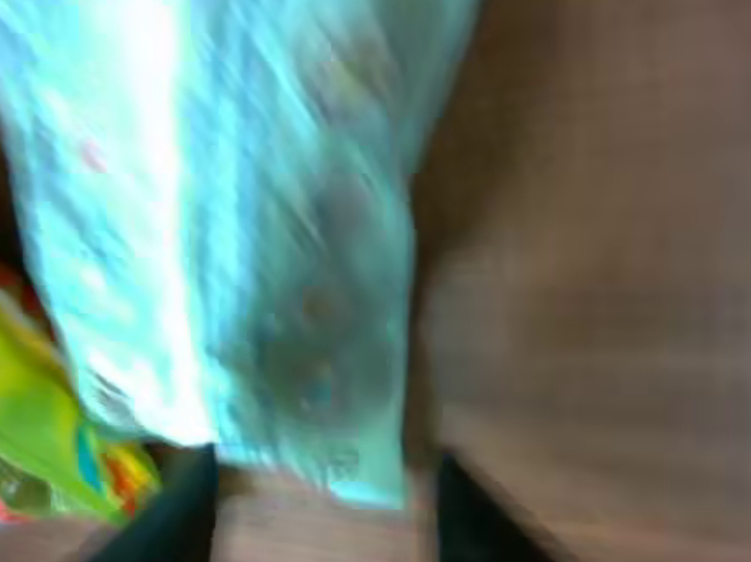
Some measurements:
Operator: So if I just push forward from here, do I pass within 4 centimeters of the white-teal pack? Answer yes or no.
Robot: no
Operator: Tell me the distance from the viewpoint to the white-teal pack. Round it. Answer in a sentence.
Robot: The white-teal pack sits about 7 centimeters away.
